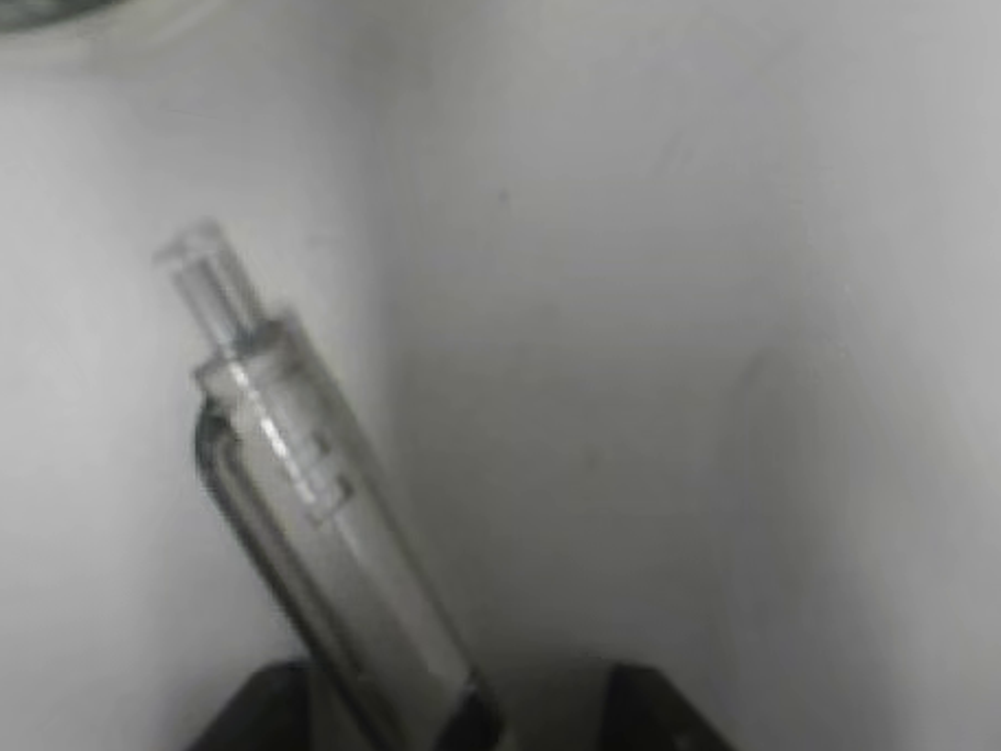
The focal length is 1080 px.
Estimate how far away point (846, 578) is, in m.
0.11
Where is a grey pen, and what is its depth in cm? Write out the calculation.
Position in the image: (288, 473)
Opposite edges: (326, 667), (440, 606)
Span in the image = sqrt((440 - 326)**2 + (667 - 606)**2) = 129 px
True span ~ 1.4 cm
Distance from the camera = focal length * true span / span in the image = 1080 * 1.4 / 129 = 11.7 cm
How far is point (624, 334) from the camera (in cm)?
10.7
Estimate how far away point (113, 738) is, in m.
0.12
